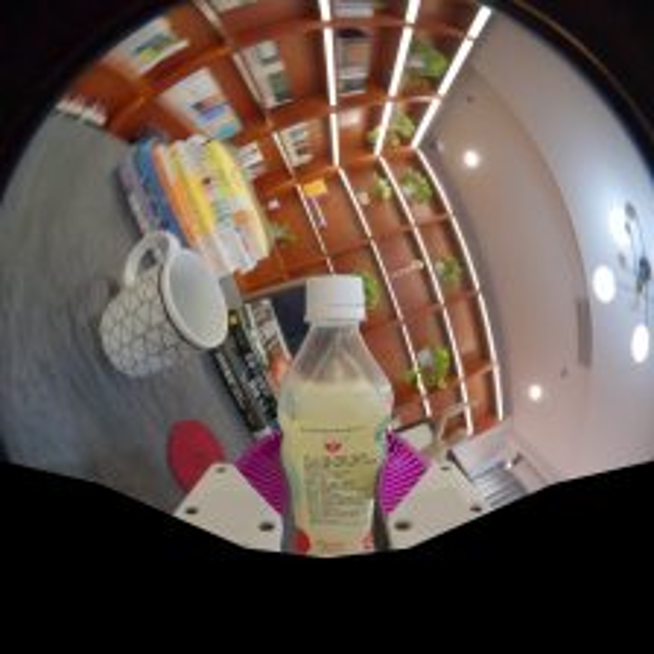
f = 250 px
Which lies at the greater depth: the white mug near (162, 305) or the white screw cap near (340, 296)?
the white mug
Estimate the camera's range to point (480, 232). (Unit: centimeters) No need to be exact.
208 cm
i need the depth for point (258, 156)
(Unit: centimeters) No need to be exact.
174 cm
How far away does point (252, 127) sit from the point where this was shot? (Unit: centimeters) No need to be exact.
129 cm
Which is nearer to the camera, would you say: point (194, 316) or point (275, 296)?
point (194, 316)
